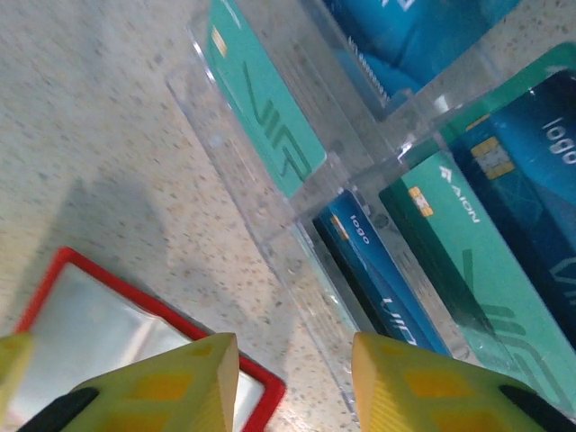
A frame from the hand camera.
Camera-to-point at [121, 275] range (cm)?

Roughly 21.3 centimetres.

How far does the point at [121, 275] sit from the point at [398, 248] (cm)?

Roughly 16.6 centimetres.

Out of the point at [310, 131] and the point at [97, 26], which is closer in?

The point at [310, 131].

Estimate the distance between the camera and the point at [554, 340]. I need it in cm.

Roughly 9.8 centimetres.

